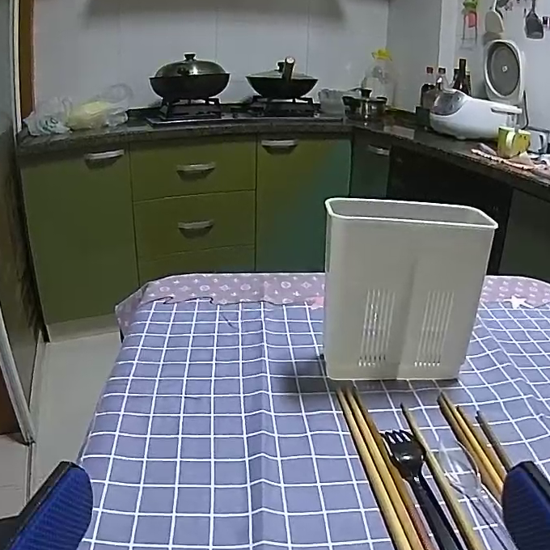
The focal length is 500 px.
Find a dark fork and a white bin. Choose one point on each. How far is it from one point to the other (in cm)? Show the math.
Dark fork: pixel (405, 455), depth ≈ 37.4 cm
White bin: pixel (405, 265), depth ≈ 40.7 cm
Difference across the image ≈ 15.2 cm
Depth difference = 40.7 - 37.4 = 3.3 cm
Total distance = sqrt(difference across the image^2 + depth difference^2) = sqrt(15.2^2 + 3.3^2) = 15.6 cm
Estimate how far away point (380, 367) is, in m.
0.46
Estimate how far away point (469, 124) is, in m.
1.58
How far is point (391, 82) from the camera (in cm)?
229.9
